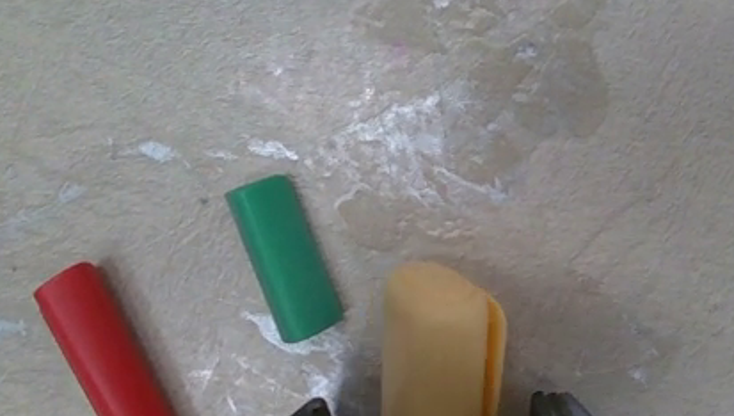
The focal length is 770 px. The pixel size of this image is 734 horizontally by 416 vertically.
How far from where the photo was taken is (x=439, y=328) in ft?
0.425

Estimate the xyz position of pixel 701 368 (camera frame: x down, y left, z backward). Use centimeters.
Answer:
(3.2, -6.6, -14.1)

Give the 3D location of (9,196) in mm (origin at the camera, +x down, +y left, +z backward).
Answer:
(-2, 69, -161)

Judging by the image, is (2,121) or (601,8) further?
(2,121)

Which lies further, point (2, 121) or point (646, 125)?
point (2, 121)

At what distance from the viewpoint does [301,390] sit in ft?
0.512

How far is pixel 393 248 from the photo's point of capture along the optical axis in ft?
0.490

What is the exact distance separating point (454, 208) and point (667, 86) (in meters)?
0.046

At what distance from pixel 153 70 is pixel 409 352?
0.072m

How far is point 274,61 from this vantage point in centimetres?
14.9

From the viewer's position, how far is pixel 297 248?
0.145 meters

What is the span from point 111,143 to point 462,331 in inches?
3.06

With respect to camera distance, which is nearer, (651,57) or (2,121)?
(651,57)

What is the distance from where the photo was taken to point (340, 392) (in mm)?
155

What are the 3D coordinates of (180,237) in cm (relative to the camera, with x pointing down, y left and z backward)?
(0.6, 3.6, -15.6)

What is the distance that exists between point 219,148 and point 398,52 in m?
0.039

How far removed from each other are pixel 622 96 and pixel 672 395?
2.35 inches

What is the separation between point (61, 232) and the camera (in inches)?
6.32

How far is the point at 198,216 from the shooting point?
6.11 inches

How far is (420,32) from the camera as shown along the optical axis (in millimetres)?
144

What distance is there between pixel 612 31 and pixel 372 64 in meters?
0.045
